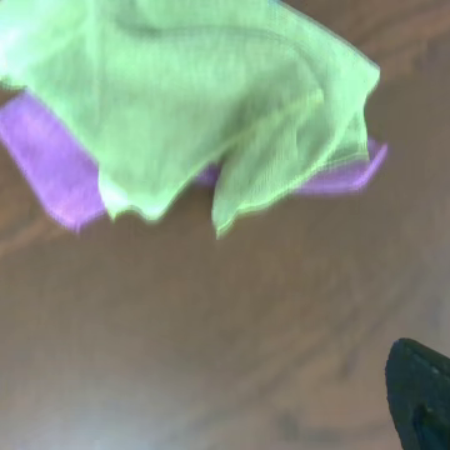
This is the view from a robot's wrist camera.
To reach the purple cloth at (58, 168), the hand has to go left.
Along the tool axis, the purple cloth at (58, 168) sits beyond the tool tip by 0.202 m.
